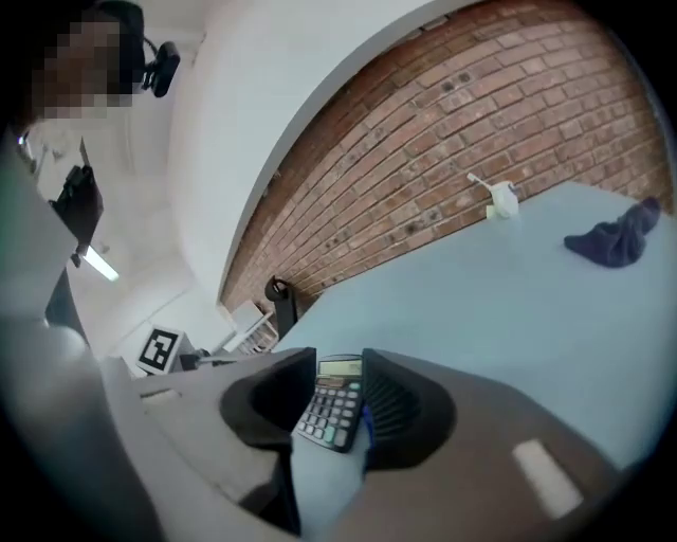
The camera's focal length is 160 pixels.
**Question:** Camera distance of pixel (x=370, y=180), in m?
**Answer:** roughly 0.563 metres

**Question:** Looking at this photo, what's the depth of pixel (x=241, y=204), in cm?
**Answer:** roughly 80.4 centimetres

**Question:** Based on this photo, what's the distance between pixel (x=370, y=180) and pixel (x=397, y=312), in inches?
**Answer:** roughly 19.4 inches

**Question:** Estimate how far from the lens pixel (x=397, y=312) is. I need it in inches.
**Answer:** roughly 14.3 inches

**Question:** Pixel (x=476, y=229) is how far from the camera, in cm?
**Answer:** roughly 41.7 centimetres

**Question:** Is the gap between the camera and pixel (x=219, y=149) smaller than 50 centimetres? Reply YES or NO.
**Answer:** NO

